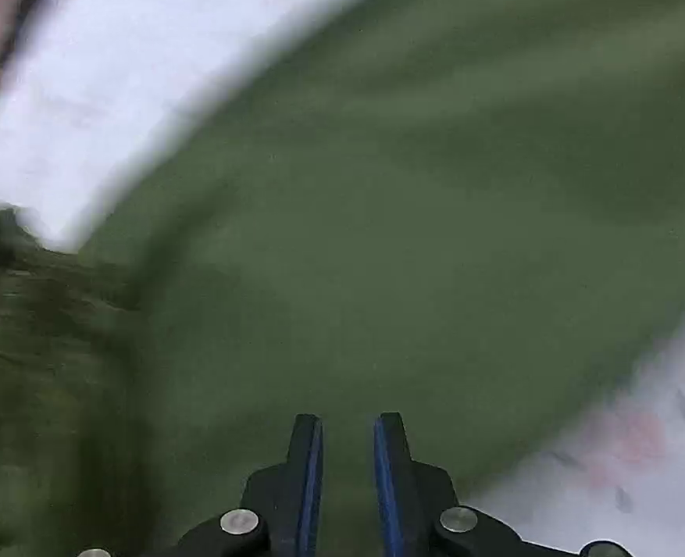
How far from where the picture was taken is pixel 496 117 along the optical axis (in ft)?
0.551

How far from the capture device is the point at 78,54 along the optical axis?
446mm

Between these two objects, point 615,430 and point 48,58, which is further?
point 48,58

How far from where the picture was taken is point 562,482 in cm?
13.3

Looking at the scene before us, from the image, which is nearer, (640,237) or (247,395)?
(640,237)

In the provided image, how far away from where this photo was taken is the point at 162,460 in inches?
6.42

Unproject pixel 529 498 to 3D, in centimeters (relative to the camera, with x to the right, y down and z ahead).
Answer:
(6.1, 7.1, 13.6)

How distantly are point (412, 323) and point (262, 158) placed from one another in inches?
4.52

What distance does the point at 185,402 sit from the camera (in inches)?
6.78

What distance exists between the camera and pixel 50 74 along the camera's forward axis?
1.547ft

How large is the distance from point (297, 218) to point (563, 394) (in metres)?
0.123

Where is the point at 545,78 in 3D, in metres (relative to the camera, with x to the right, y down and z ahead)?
(0.076, -0.077, 0.160)

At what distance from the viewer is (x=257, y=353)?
173 millimetres

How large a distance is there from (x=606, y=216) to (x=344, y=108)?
0.410 feet

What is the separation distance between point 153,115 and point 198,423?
24.6 cm

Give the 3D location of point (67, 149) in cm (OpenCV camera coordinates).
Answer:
(-24.9, -12.1, 37.6)

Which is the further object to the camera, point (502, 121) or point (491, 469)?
point (502, 121)

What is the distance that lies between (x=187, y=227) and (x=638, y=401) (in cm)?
19.8

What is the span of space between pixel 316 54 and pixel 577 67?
134 millimetres

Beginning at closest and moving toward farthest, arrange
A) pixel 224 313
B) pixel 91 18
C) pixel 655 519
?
pixel 655 519 → pixel 224 313 → pixel 91 18

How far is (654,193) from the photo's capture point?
0.435 ft

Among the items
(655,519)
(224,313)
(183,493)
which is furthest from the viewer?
(224,313)

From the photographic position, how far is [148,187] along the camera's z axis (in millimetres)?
249
